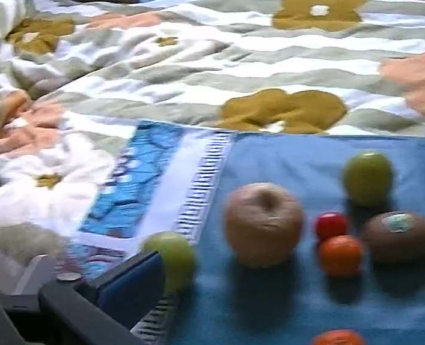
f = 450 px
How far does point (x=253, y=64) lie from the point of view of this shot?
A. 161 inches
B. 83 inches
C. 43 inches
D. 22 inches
C
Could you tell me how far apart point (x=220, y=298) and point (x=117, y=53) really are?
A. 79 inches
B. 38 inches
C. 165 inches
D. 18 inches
B
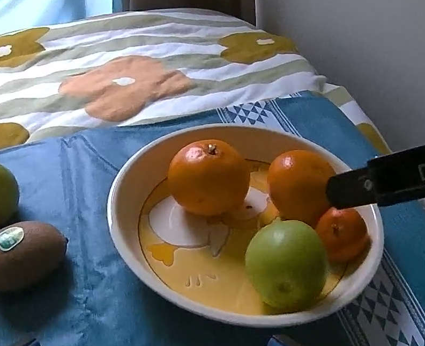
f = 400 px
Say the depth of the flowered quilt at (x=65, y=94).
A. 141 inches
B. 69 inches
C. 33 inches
C
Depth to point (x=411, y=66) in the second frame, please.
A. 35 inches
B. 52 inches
A
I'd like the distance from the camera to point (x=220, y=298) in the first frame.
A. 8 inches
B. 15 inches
B
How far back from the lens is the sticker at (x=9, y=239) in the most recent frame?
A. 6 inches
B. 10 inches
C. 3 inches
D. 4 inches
B
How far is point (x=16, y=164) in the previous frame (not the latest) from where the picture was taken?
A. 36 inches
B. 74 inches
A
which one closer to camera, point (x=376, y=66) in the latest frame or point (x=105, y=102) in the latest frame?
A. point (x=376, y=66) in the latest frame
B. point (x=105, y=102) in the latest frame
B
